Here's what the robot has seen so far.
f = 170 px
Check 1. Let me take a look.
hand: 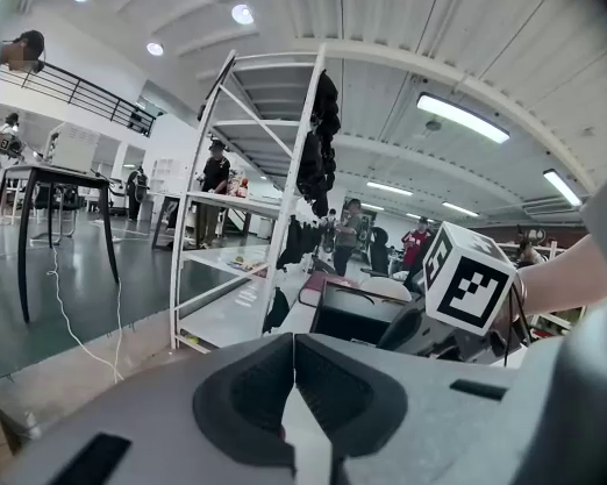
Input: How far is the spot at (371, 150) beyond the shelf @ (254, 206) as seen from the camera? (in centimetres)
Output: 222.5 cm
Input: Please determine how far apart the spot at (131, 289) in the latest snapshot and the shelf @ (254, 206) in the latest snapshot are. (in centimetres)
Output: 108.2 cm
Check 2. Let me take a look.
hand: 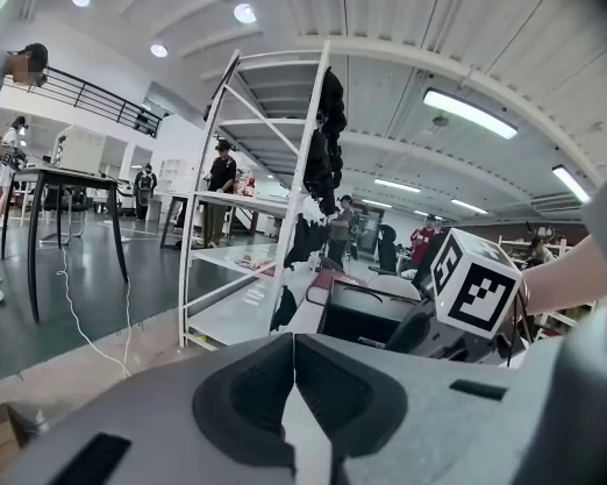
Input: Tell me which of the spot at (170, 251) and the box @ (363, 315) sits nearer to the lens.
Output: the box @ (363, 315)
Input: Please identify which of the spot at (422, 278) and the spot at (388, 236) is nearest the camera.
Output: the spot at (422, 278)
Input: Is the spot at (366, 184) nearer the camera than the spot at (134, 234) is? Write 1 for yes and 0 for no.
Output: 0
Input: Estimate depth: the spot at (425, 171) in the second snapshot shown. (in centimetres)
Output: 348.6 cm
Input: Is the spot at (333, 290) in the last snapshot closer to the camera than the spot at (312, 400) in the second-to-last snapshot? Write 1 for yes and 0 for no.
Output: 0
